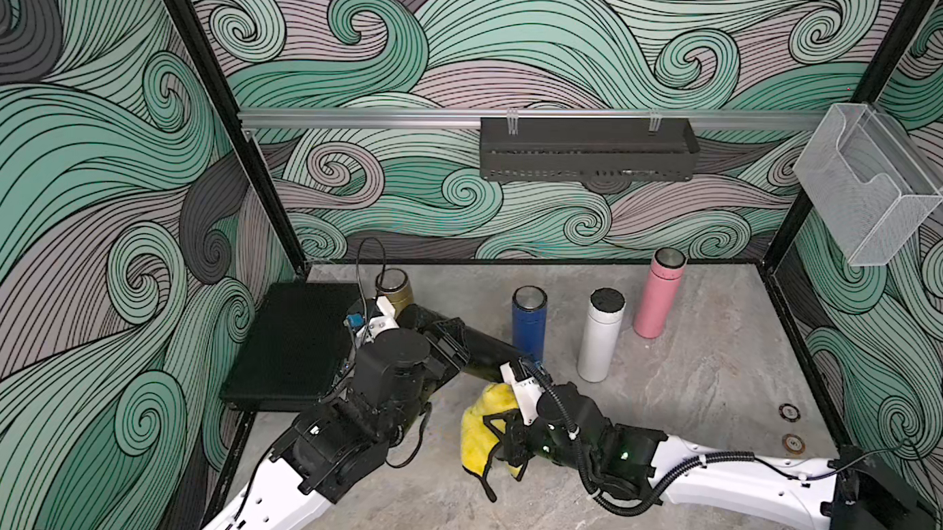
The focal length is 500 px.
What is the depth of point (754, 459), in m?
0.50
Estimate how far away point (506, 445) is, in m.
0.67
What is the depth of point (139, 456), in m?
0.76
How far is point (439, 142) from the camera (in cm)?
102.2
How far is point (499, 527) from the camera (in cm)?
83.4
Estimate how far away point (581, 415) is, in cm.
57.7
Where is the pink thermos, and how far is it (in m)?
(658, 295), 0.997 m
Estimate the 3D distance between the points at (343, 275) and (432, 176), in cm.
34.2
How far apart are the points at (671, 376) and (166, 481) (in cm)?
93.1
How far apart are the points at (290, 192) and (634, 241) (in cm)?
82.0
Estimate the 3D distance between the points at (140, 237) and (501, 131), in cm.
62.6
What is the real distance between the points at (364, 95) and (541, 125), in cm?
34.7
